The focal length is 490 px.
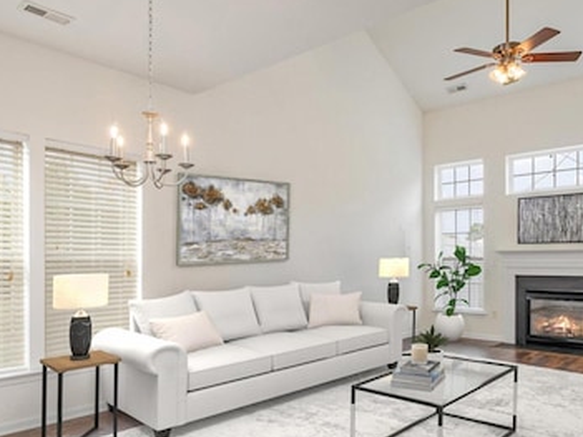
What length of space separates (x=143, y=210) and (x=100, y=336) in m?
1.20

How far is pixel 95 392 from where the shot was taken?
366 cm

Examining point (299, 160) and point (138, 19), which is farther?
point (299, 160)

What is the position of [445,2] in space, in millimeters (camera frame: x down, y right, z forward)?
(-2538, 1833, 6184)

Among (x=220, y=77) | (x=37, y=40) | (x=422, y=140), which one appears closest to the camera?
(x=37, y=40)

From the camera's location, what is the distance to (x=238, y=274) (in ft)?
17.2

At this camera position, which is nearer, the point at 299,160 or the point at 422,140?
the point at 299,160

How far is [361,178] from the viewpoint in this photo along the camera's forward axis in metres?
6.87

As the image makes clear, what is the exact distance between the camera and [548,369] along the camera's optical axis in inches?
209

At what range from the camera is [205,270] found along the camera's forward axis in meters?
4.90

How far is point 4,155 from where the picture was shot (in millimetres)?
3668

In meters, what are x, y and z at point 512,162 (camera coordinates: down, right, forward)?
(-0.79, 3.20, 7.32)

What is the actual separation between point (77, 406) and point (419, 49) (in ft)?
20.1

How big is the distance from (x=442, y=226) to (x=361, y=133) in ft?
7.13

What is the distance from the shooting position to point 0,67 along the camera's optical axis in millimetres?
3651

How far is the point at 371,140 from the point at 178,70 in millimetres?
3486

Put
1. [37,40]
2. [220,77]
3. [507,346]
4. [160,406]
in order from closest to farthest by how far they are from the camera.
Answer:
1. [160,406]
2. [37,40]
3. [220,77]
4. [507,346]

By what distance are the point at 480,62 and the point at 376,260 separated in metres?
3.01

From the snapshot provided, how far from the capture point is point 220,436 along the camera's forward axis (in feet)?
10.9

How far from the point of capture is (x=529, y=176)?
7144 millimetres

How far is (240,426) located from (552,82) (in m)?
6.22

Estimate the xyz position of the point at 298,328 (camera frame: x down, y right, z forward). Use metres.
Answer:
(1.15, 0.07, 5.04)

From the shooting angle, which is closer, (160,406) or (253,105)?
(160,406)
